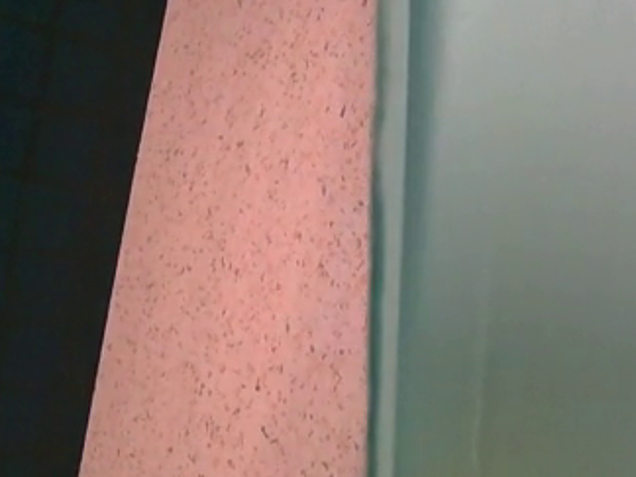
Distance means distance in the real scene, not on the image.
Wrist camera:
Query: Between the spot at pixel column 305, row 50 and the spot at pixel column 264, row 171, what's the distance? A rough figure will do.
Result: approximately 0.05 m
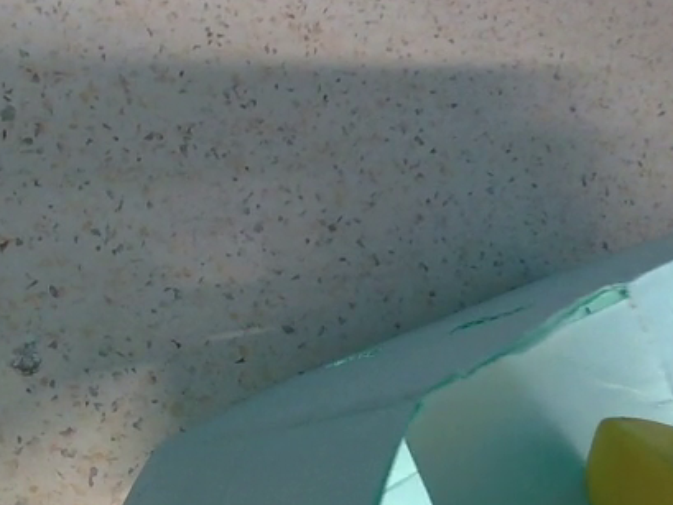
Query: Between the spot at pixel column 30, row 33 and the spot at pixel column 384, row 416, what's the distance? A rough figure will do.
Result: approximately 0.16 m
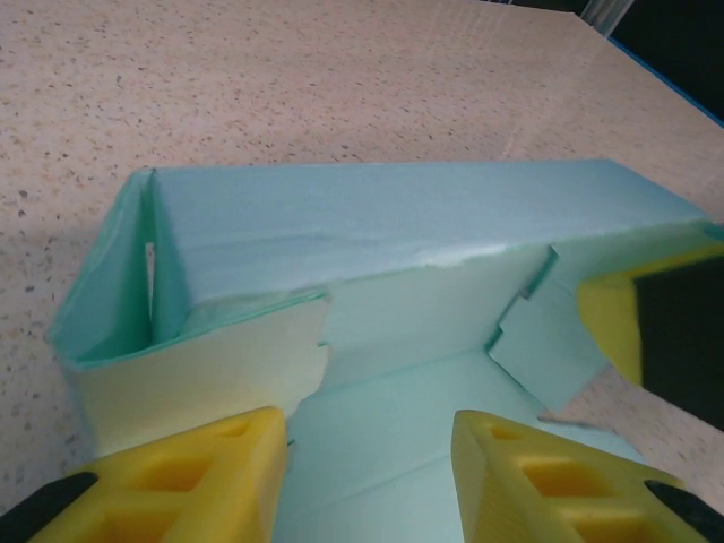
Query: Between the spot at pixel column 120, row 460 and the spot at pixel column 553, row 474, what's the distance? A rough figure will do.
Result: approximately 0.07 m
